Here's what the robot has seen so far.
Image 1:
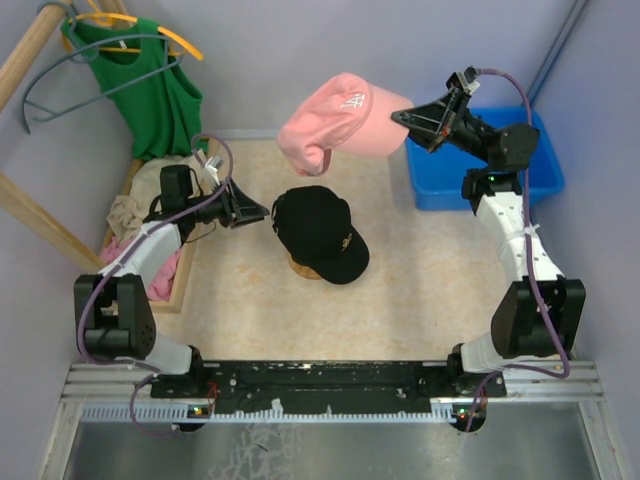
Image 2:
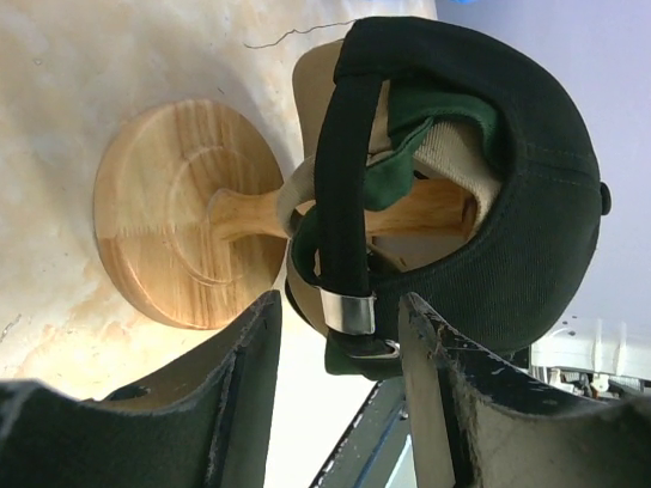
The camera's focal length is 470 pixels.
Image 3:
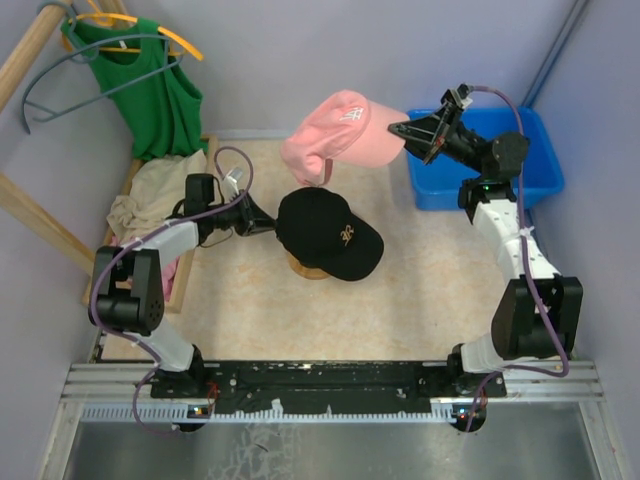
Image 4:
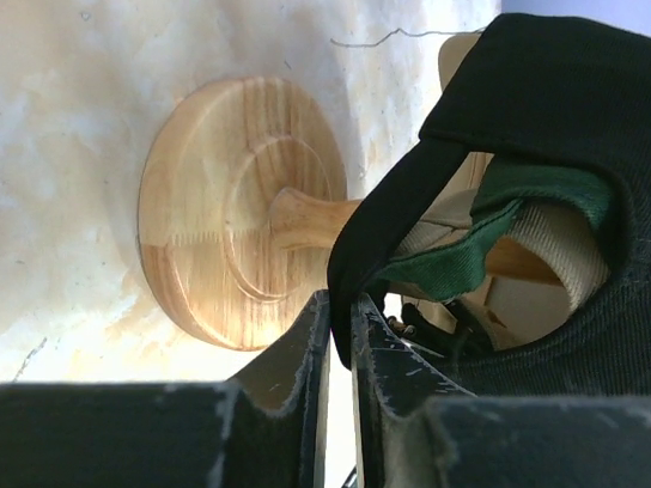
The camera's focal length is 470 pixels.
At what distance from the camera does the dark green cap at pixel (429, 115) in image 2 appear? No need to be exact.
0.17 m
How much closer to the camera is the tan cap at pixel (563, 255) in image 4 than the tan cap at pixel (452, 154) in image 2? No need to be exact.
0.03 m
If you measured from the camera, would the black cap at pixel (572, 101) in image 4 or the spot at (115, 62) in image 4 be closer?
The black cap at pixel (572, 101) in image 4
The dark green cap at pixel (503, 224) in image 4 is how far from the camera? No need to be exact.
0.14 m
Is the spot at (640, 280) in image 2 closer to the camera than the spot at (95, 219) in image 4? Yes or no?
No
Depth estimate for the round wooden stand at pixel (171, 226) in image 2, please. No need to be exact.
0.28 m
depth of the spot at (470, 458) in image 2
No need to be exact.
0.07 m
